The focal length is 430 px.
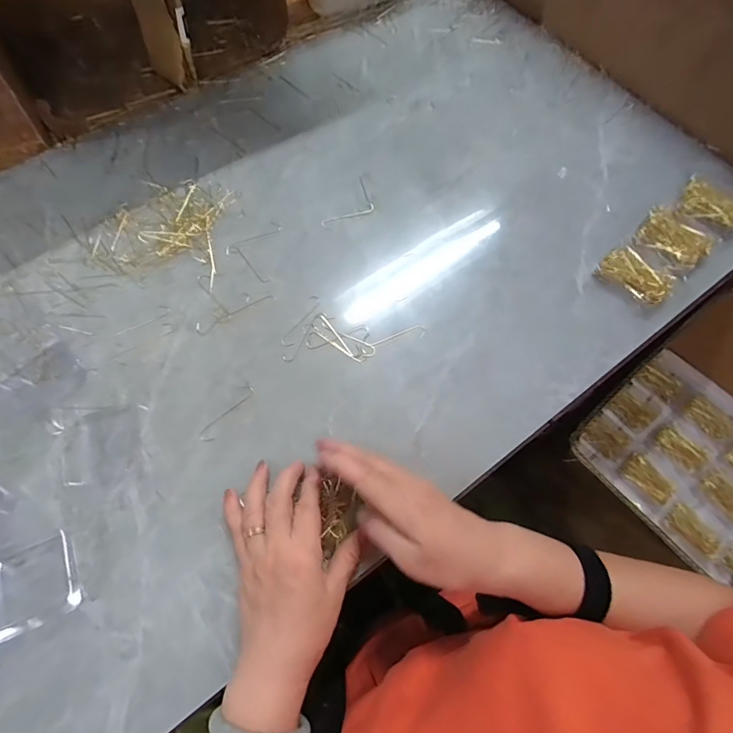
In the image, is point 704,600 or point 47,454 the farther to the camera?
point 47,454

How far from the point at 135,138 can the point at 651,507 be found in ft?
2.792

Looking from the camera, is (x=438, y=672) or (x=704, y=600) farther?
(x=704, y=600)

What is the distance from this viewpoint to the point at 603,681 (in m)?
0.231

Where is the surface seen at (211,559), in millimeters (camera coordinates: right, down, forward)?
(-129, 160, 354)

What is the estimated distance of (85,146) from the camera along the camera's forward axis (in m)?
0.526

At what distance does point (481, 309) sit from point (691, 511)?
46.8 centimetres

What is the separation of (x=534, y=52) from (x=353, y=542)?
0.716 m

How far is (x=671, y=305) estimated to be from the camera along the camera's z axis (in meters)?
0.445

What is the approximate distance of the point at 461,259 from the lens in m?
0.470

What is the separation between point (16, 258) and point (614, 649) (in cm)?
64.2

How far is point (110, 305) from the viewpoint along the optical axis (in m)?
0.439

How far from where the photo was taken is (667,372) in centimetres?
71.1

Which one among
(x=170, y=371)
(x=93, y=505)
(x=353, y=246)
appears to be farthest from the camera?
(x=353, y=246)

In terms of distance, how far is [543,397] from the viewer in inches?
16.37

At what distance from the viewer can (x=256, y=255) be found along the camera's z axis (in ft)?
1.537

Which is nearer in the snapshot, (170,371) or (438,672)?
(438,672)

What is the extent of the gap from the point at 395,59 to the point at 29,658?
77.9 cm

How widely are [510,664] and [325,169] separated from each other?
0.508 meters

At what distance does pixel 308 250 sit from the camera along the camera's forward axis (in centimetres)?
47.0

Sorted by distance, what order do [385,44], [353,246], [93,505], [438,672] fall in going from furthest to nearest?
1. [385,44]
2. [353,246]
3. [93,505]
4. [438,672]

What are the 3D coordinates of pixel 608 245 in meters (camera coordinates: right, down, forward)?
(0.271, -0.136, 0.477)

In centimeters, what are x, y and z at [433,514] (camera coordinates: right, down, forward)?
(4.7, 10.5, 30.2)
